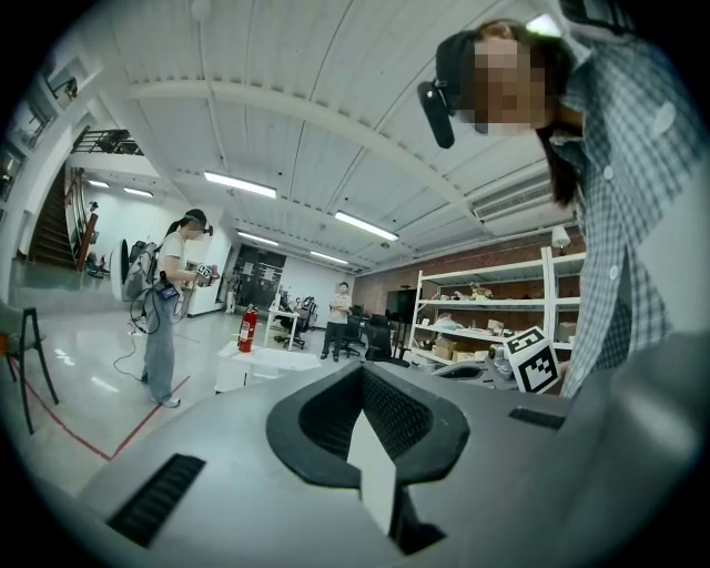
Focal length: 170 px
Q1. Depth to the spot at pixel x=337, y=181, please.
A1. roughly 2311 mm

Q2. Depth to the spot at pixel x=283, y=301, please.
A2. roughly 3098 mm

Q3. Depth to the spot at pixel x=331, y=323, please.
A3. roughly 3282 mm

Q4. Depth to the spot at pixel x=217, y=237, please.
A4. roughly 3488 mm

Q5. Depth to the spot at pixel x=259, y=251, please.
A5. roughly 5295 mm

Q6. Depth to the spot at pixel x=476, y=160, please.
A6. roughly 1413 mm

